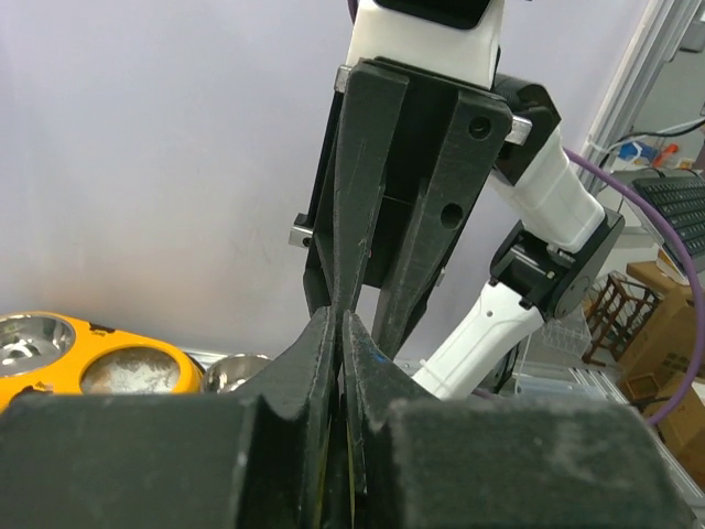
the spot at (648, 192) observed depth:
591 mm
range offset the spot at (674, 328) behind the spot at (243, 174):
1226 mm
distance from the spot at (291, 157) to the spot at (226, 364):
328 mm
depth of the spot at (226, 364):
666 mm
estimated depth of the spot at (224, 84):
552 mm
